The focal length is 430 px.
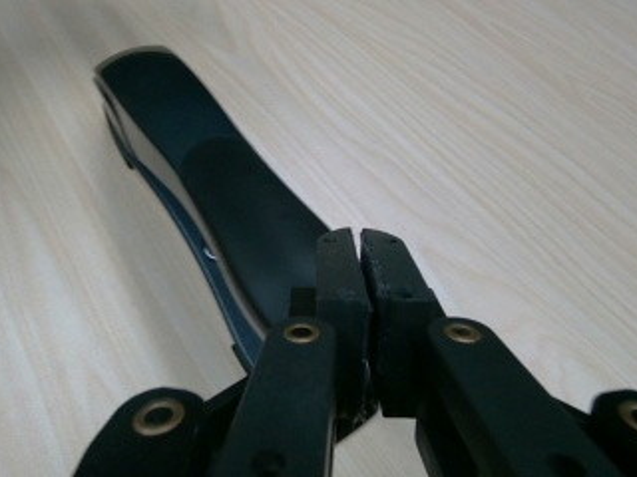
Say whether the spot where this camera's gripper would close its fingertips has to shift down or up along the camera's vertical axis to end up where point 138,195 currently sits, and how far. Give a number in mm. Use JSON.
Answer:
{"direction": "up", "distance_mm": 32}

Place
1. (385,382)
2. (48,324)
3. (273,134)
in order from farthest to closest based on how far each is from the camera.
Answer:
(273,134)
(48,324)
(385,382)

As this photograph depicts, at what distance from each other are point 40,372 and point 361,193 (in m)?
0.191

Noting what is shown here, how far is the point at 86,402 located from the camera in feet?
0.650

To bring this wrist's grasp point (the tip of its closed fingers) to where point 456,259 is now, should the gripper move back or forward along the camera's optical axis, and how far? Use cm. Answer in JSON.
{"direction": "forward", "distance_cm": 12.9}

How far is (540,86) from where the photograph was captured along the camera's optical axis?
314mm

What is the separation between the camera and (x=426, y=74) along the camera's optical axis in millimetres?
315

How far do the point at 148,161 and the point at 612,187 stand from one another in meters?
0.277

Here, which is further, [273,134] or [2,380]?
[273,134]

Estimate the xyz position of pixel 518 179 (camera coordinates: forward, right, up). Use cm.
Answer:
(27.1, 12.6, 3.7)

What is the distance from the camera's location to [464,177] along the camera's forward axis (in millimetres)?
270

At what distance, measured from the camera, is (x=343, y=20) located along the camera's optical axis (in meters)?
0.342

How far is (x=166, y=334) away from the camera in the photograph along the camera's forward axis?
8.45 inches

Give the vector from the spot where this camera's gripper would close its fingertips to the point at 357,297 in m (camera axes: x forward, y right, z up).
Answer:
(-0.034, -0.002, -0.004)

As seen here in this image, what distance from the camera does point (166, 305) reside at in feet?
0.729

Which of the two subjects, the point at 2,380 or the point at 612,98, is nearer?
the point at 2,380

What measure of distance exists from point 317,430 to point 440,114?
0.920ft

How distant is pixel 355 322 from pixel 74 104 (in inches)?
11.40

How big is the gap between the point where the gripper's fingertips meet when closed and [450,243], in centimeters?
15.0

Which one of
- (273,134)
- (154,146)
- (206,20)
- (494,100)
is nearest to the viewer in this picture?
(154,146)

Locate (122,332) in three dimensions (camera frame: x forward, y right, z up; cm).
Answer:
(21.5, -9.8, -4.7)

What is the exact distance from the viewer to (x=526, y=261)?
24.3cm

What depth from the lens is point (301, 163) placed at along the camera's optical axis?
270 millimetres

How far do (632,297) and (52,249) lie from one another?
1.043 ft

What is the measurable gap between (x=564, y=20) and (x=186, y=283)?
0.362m

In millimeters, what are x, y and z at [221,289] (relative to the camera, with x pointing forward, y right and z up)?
(209, -47, -25)

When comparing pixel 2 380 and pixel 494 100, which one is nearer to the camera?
pixel 2 380
